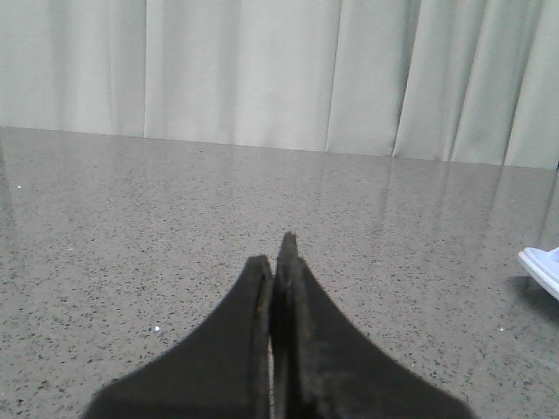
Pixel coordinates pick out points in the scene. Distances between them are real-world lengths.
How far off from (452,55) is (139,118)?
0.526 meters

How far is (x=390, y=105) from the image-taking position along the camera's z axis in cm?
72.1

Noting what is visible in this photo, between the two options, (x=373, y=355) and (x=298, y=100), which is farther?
(x=298, y=100)

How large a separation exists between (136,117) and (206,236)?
418 millimetres

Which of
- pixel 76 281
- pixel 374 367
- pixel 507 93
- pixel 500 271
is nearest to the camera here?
pixel 374 367

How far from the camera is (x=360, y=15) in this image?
670mm

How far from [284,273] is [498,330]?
0.787ft

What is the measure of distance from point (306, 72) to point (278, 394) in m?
0.651

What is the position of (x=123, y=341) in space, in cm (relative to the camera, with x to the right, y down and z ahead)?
(-9.1, 8.8, 25.1)

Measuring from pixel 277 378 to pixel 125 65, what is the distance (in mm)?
696

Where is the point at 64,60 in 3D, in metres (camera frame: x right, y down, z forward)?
(-0.349, -0.209, 0.698)

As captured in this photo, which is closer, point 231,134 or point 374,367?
point 374,367

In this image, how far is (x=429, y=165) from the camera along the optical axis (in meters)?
0.715

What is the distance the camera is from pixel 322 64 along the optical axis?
69.7 cm

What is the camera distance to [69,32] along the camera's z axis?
2.240 feet

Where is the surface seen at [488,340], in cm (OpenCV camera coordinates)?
(13.4, 9.6, 27.7)

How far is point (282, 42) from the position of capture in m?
0.686

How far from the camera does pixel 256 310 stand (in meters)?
0.089

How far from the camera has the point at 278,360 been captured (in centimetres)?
10.2

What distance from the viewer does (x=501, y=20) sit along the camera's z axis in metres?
0.674

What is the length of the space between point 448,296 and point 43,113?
699 millimetres

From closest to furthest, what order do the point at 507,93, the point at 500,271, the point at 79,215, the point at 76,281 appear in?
the point at 76,281
the point at 500,271
the point at 79,215
the point at 507,93

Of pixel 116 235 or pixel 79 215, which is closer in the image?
pixel 116 235
